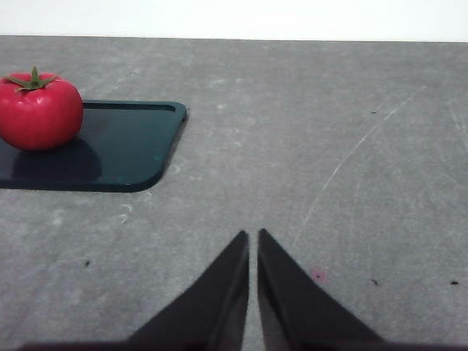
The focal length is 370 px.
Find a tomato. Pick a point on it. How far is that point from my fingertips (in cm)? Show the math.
Where the fingertips would meet: at (254, 242), depth ≈ 12.3 cm
Tomato: at (34, 110), depth ≈ 32.9 cm
Forward = object depth − fingertip depth = 32.9 − 12.3 = 20.6 cm
Right of the fingertips ≈ -19.3 cm
Down from the fingertips ≈ -6.8 cm
Distance = √(forward² + right² + down²) = √(20.6² + (-19.3)² + (-6.8)²) = 29.0 cm
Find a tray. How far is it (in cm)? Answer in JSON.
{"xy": [119, 150], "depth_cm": 36.7}
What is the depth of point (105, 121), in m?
0.417
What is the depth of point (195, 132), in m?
0.406
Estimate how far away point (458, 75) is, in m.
0.546
